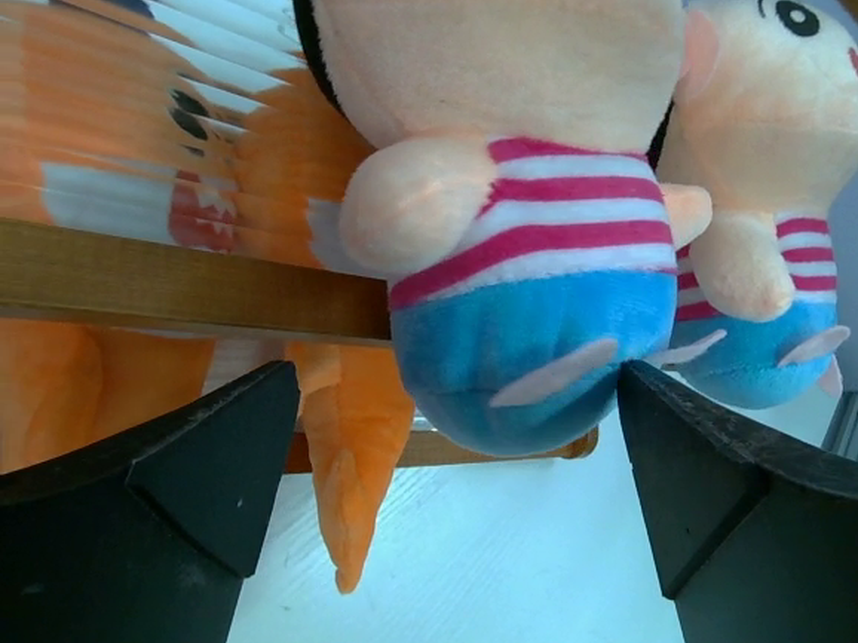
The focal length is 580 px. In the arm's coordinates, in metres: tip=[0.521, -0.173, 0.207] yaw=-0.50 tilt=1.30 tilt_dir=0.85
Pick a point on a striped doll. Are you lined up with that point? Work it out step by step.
Striped doll: pixel (769, 125)
Where the gripper would land if lowered straight down: (456, 368)
Offset right in the picture ≈ 0.095 m
Offset up in the picture ≈ 0.087 m
Picture right, in the arm's axes = (cos(yaw), sin(yaw)) = (cos(-0.50), sin(-0.50)) = (0.878, -0.479)
Picture up, in the arm's axes = (-sin(yaw), cos(yaw)) = (0.479, 0.878)
Move = offset right × picture right + offset up × picture up = 0.095 × (0.878, -0.479) + 0.087 × (0.479, 0.878) = (0.125, 0.031) m
Target = tip + move = (0.521, -0.173) + (0.125, 0.031) = (0.646, -0.142) m
Distance to move = √(0.125² + 0.031²) = 0.129 m
Lined up (within 0.02 m)? 0.129 ≥ 0.02, so no
